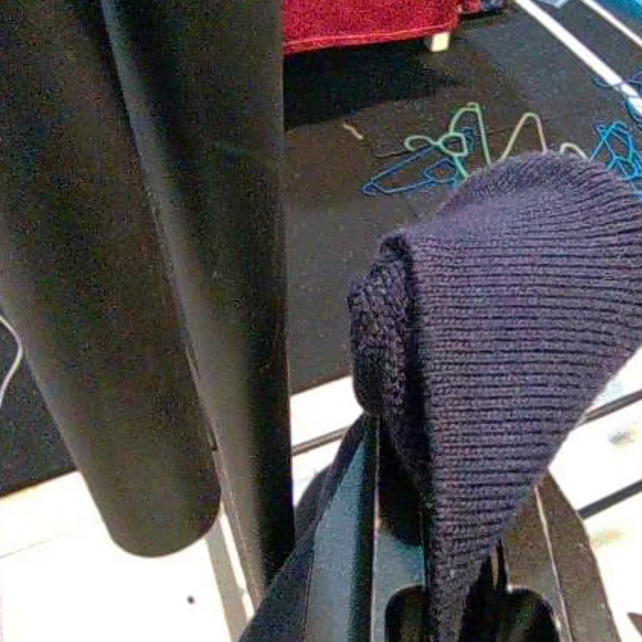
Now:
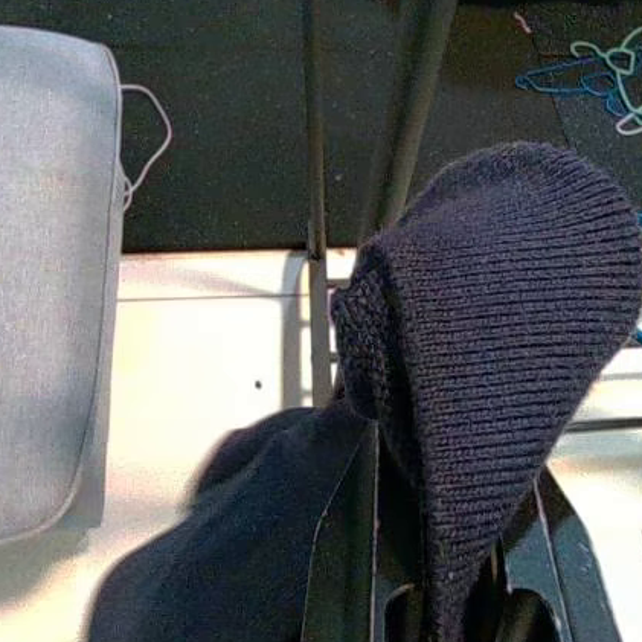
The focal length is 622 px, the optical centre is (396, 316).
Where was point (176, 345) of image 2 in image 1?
[84, 586]
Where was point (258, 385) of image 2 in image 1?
[191, 600]
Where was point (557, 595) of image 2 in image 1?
on the gripper
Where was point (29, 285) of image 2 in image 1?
out of view
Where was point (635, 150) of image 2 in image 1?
hidden
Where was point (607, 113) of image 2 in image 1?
hidden
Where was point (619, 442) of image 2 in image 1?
hidden
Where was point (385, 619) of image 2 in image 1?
on the gripper
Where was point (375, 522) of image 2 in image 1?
on the gripper
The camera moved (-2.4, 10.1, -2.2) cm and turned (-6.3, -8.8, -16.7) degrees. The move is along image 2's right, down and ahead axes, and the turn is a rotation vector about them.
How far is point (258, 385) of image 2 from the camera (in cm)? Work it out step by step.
Match in image 1: (191, 600)
Lens distortion: small
With the camera's turn undone = (191, 600) rotated by (6.3, 8.8, 16.7) degrees = (240, 460)
Shift in y = 460 − 385 = 75 px
Pixels from centre = 460 − 316 = 144 px
Depth = (focal length × move down − pixels from centre × move ahead) ÷ shift = (622 × 10.1 − 144 × (-2.2)) ÷ 75 = (6282.2 − (-316.8)) ÷ 75 = 6599 ÷ 75 = 88.0 cm
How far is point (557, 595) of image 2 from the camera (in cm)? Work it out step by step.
Match in image 1: it moves with the camera, so can't triangulate
Depth ≈ 6.5 cm
